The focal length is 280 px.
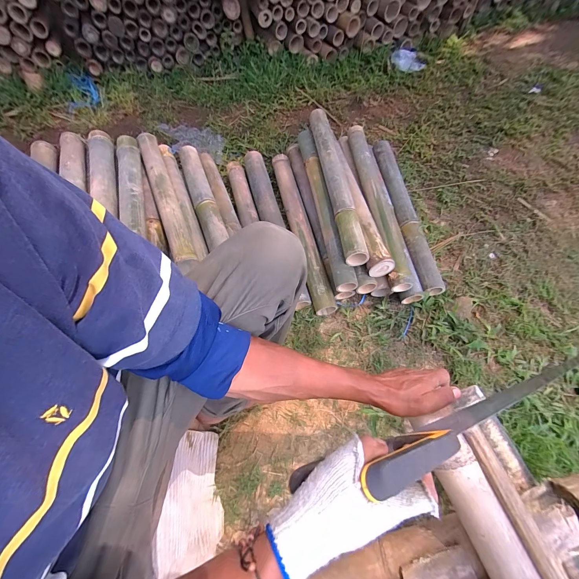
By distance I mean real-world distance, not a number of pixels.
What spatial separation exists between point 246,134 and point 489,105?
110.8 centimetres

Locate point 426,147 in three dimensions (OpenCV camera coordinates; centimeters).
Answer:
(54.6, -56.7, 113.6)

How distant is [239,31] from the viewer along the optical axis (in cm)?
140.9

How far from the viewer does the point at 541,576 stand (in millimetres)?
353

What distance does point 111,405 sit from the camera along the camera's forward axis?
10.21 inches

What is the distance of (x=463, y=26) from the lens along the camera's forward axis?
5.190ft

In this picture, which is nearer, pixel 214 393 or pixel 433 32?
pixel 214 393

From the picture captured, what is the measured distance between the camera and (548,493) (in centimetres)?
48.1

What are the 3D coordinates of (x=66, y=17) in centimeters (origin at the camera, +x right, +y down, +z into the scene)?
(-94.1, -114.4, 120.0)

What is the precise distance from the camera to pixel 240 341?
1.183 ft

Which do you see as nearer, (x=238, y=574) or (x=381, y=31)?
(x=238, y=574)

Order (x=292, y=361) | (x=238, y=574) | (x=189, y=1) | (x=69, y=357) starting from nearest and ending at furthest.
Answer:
(x=69, y=357)
(x=238, y=574)
(x=292, y=361)
(x=189, y=1)

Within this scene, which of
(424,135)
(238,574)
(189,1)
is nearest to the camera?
(238,574)

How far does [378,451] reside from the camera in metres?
0.274

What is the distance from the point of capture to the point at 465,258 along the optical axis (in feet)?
2.879

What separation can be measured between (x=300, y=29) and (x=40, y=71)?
4.038ft

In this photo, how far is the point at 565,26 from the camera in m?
1.624

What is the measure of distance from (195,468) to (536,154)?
5.185 feet

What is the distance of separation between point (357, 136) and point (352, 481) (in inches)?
39.76

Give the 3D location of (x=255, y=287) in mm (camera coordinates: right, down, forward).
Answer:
(-43, -3, 363)

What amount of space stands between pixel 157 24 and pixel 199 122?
535mm

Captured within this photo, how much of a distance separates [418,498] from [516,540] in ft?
0.813

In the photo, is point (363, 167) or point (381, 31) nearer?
point (363, 167)
